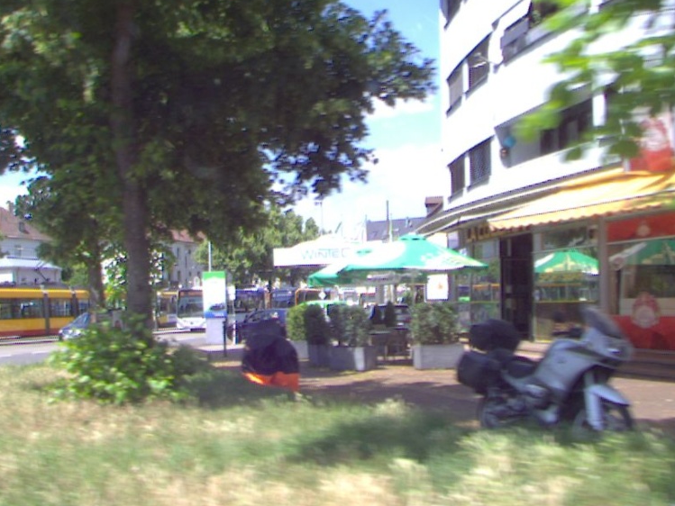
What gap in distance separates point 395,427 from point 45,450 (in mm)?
2805

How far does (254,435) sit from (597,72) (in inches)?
184

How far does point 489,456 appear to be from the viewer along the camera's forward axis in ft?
18.9

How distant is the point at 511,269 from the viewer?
2840 cm

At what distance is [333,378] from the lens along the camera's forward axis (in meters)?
17.4

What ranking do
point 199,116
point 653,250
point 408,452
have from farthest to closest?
point 653,250, point 199,116, point 408,452

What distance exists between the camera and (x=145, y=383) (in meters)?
9.78

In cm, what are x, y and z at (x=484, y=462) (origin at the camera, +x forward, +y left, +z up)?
(573, -95, -131)

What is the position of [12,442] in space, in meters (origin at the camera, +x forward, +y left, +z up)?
(7.22, 2.74, -1.54)

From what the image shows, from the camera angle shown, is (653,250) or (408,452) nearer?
(408,452)

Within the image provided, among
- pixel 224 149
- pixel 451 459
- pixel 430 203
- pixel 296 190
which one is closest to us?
pixel 451 459

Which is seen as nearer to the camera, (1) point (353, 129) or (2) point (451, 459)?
(2) point (451, 459)

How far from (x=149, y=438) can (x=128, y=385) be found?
2.27 meters

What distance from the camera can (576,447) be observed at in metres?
6.33

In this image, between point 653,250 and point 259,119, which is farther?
point 653,250

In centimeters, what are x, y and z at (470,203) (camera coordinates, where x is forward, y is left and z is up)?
(2584, -378, 135)

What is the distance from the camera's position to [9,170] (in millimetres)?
10896

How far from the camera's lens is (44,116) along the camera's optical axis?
10.9 m

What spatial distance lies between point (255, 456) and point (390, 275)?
15.1 meters

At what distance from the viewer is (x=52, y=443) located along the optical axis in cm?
703

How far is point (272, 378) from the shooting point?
1431 cm

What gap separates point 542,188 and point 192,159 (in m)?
9.53

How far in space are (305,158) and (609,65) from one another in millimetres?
7198
